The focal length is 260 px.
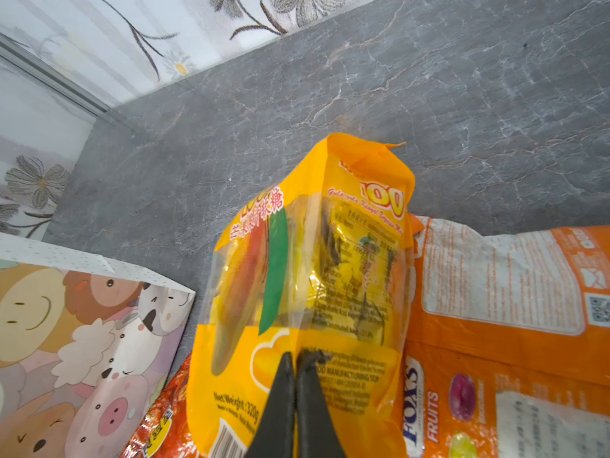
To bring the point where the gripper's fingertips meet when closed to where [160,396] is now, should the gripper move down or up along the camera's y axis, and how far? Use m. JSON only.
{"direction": "down", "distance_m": 0.093}

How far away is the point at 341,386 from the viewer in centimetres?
9.4

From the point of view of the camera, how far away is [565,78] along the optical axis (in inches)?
6.89

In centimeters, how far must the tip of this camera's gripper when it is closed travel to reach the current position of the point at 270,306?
2.3

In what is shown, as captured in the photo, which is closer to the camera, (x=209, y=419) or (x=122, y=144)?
(x=209, y=419)

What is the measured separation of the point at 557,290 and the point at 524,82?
0.15 m

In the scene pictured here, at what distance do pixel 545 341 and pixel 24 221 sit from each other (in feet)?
2.69

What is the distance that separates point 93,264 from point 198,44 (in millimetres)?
382

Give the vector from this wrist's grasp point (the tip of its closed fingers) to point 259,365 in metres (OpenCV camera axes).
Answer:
(-0.013, 0.002, 0.005)

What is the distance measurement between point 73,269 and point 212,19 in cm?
38.3

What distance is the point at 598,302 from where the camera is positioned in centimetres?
11.0

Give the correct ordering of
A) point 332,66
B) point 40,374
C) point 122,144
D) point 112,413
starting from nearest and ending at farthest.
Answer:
point 40,374
point 112,413
point 332,66
point 122,144

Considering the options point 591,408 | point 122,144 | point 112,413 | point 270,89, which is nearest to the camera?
point 591,408

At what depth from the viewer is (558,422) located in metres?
0.11

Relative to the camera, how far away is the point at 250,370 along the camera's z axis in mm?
105

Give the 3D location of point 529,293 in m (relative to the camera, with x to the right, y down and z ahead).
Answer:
(0.100, 0.027, 0.121)

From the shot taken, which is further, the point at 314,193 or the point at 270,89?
the point at 270,89

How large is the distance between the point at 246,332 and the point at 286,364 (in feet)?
0.12

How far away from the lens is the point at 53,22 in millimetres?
431

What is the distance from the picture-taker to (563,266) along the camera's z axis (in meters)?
0.12

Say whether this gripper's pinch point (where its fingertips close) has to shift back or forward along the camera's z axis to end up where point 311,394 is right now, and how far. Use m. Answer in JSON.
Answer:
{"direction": "back", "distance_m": 0.022}

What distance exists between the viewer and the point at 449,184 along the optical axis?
18.9cm

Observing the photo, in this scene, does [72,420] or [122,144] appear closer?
[72,420]

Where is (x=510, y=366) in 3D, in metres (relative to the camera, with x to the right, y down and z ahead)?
(0.090, 0.056, 0.119)

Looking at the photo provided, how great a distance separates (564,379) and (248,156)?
11.37 inches

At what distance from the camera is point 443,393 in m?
0.13

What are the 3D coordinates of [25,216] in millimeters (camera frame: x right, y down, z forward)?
(-601, -26, 533)
